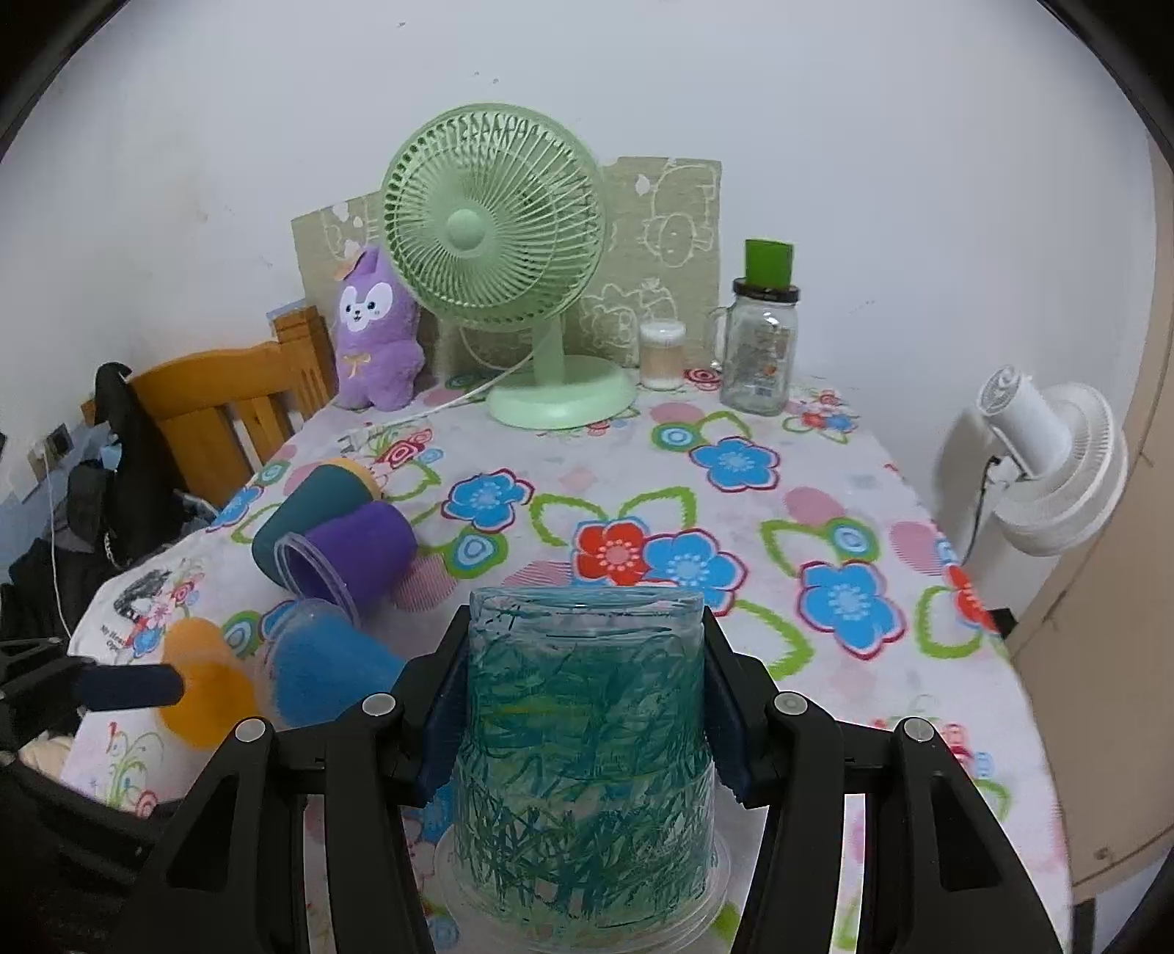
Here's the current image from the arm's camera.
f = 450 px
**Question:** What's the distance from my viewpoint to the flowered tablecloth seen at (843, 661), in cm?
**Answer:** 23 cm

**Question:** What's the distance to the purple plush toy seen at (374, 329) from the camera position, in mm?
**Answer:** 492 mm

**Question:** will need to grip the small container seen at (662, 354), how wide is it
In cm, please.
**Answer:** 5 cm

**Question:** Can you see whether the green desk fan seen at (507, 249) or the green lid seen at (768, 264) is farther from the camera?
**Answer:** the green lid

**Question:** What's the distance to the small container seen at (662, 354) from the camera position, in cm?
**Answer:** 51 cm

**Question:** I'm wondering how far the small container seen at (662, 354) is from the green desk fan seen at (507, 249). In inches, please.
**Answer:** 10 in

